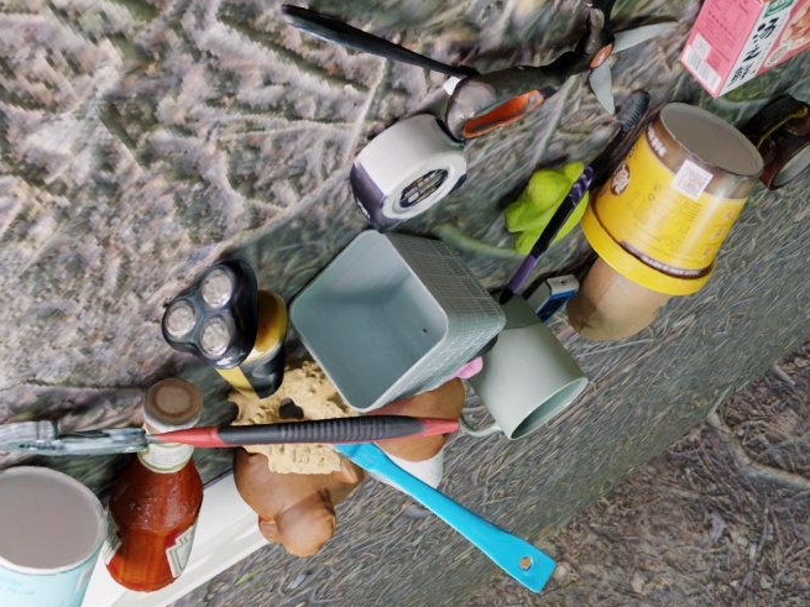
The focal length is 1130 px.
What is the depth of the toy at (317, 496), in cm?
88.1
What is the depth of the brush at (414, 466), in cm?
78.3
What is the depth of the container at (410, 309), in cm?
76.0
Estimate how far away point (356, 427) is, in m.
0.842
